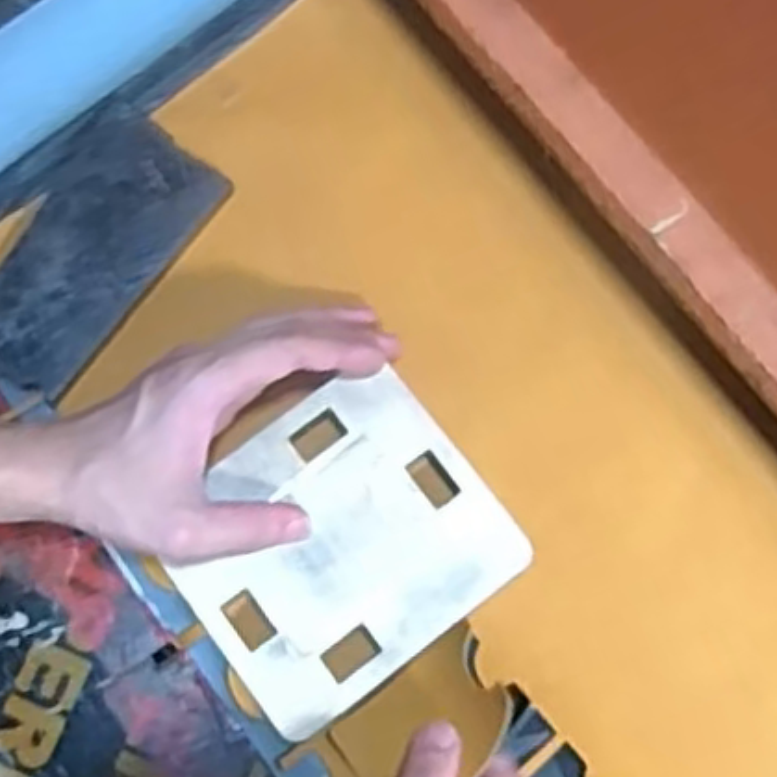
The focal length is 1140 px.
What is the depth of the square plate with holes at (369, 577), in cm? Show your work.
Opposite edges: (216, 648), (460, 451)
Real span ≈ 14.8 cm
Span in pixels = √((460 − 216)² + (648 − 451)²) = 314 px
Distance = focal length × real span / span in pixels = 1140 × 14.8 / 314 = 53.7 cm
